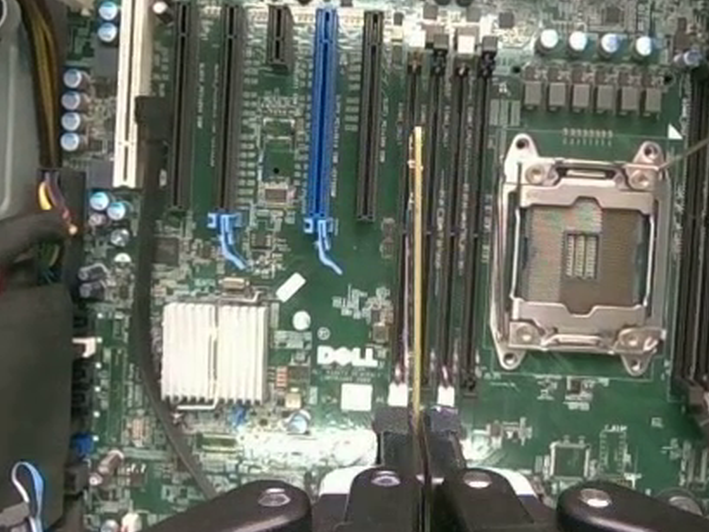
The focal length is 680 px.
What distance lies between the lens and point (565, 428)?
306 mm

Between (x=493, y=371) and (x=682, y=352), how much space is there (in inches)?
3.29

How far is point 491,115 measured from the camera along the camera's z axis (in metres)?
0.293

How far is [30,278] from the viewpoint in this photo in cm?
27.6

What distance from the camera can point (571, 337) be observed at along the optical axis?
29.7cm

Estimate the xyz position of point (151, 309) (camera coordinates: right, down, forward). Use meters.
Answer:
(-0.090, 0.019, 0.309)

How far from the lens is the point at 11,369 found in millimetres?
242

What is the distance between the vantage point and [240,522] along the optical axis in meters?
0.097

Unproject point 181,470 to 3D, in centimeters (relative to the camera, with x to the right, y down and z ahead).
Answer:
(-7.8, 9.1, 31.6)

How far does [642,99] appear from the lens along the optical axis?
28.8 cm

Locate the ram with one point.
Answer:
(418, 262)

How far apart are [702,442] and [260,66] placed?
0.259 meters

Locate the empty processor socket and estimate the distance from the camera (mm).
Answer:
[585,248], 295 mm

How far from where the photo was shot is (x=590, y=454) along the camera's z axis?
307mm

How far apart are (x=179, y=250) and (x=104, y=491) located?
11.5 cm
